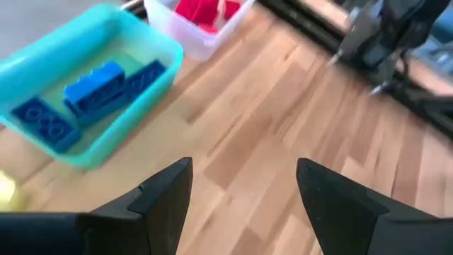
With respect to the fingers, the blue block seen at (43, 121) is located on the left.
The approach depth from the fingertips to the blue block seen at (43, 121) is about 0.14 m.
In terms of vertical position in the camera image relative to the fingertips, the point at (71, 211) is further down.
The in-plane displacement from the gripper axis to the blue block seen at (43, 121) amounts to 0.21 m left and 0.02 m down.
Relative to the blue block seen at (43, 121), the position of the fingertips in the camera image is lower.
